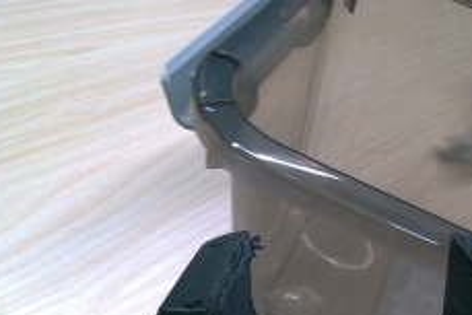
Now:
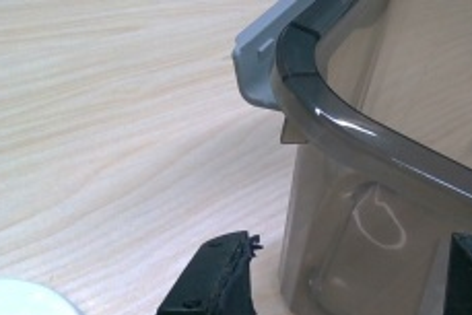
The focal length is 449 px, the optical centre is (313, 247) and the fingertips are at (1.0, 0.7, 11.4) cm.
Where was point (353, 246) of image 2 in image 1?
[303, 262]
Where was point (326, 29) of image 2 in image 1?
[248, 56]
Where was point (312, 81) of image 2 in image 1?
[228, 110]
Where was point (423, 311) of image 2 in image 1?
out of view
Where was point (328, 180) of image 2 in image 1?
[268, 200]
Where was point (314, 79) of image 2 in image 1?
[230, 107]
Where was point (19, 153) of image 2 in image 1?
out of view
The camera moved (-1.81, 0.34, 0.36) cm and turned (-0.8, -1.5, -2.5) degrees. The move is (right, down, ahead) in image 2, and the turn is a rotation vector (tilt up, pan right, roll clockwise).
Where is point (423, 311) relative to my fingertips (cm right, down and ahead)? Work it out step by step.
Match in image 1: out of view, so can't triangulate
Depth by eye ≈ 17.9 cm
Right of the camera = (x - centre x) * depth / focal length = (423 - 313) * 17.9 / 449 = 4.4 cm
Down from the camera = (y - centre y) * depth / focal length = (311 - 247) * 17.9 / 449 = 2.6 cm
From the fingertips = (right, down, depth) - fingertips = (4.4, 2.6, 17.9) - (1.0, 0.7, 11.4) = (3.4, 1.9, 6.5) cm
Would the fingertips close on that exact spot? no
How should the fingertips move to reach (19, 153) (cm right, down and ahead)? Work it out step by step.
Match in image 1: out of view, so can't triangulate
Depth by eye ≈ 23.9 cm
Right of the camera ≈ -15.8 cm
Down from the camera ≈ -5.1 cm
From the fingertips = (right, down, depth) - fingertips = (-15.8, -5.1, 23.9) - (1.0, 0.7, 11.4) = (-16.8, -5.8, 12.5) cm
Would the fingertips close on that exact spot? no
